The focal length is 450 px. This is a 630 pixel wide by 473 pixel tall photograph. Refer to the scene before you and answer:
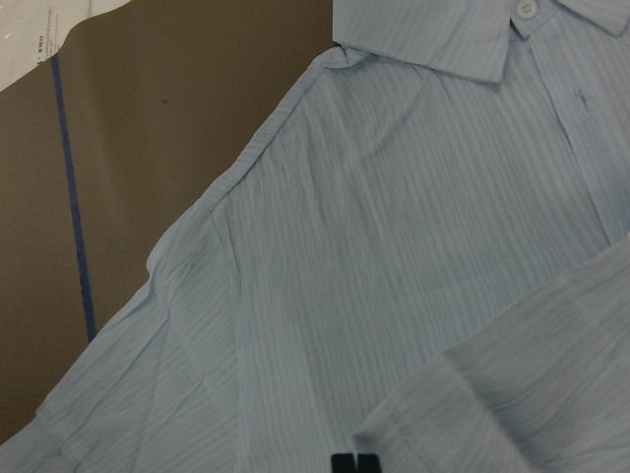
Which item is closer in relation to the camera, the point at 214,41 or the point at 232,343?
the point at 232,343

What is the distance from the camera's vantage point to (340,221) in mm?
307

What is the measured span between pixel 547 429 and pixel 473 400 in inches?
1.86

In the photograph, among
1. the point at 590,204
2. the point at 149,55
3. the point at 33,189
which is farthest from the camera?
the point at 33,189

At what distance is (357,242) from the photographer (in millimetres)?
300

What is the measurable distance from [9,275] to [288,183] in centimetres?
31.1

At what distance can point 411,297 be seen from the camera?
281 mm

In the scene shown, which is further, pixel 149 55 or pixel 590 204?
pixel 149 55

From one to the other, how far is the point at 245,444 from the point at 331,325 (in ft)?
0.342

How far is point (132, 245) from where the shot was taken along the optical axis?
1.249 ft

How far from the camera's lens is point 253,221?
1.104 feet

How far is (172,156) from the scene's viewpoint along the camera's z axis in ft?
1.232

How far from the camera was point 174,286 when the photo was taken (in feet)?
1.171

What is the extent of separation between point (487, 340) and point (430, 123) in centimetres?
14.3

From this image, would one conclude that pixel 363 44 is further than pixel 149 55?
No

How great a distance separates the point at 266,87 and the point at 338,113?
68mm

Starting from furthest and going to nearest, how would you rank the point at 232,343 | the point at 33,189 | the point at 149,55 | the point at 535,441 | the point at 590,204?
1. the point at 33,189
2. the point at 149,55
3. the point at 232,343
4. the point at 590,204
5. the point at 535,441

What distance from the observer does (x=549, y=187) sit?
0.847 feet

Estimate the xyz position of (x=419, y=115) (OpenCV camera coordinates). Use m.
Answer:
(0.067, -0.077, 0.295)

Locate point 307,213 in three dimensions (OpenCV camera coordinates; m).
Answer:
(-0.006, -0.015, 0.318)

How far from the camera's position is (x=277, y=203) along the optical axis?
1.082ft

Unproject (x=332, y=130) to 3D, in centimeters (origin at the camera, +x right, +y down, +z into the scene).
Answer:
(1.1, -7.3, 31.9)

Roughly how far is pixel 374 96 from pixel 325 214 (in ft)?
0.285
